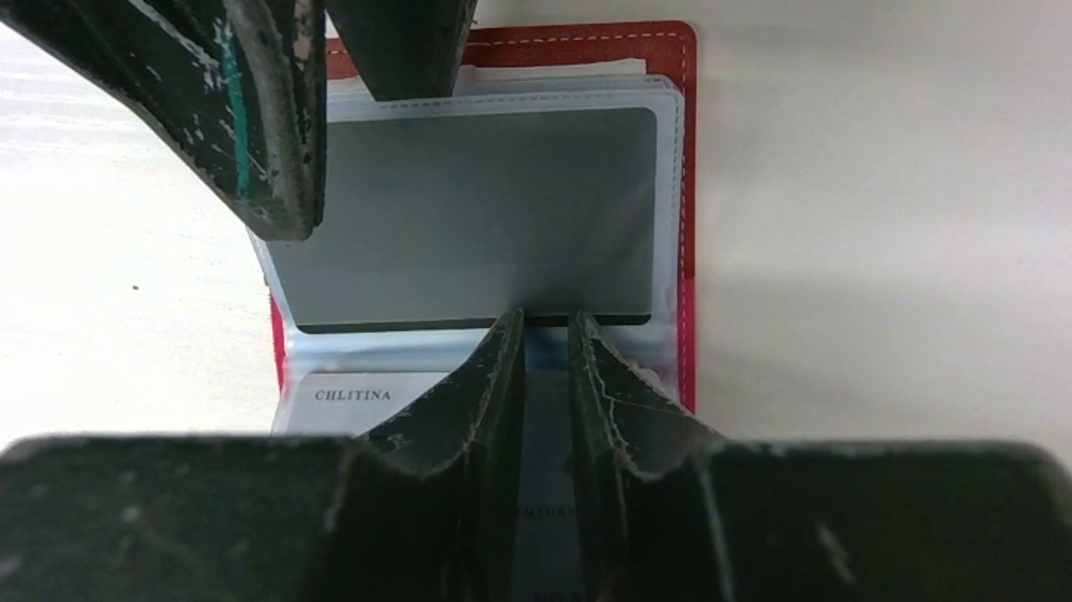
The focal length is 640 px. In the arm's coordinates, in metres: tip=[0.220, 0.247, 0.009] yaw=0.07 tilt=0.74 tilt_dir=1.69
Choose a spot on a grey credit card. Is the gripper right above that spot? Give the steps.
Grey credit card: at (492, 208)
Where the gripper would land: (545, 322)
Offset right in the image ≈ -0.012 m
Offset up in the image ≈ 0.027 m
Image right, in the arm's axes = (cos(yaw), sin(yaw)) = (cos(0.07), sin(0.07)) = (0.998, 0.070)
Image up, in the arm's axes = (-sin(yaw), cos(yaw)) = (-0.070, 0.998)
Move = offset right * image right + offset up * image up = -0.012 * (0.998, 0.070) + 0.027 * (-0.070, 0.998) = (-0.014, 0.026) m
New position = tip + move = (0.220, 0.247) + (-0.014, 0.026) = (0.206, 0.273) m
Length of the move = sqrt((-0.014)^2 + 0.026^2) = 0.030 m
Lined up (within 0.02 m)? 0.030 >= 0.02, so no
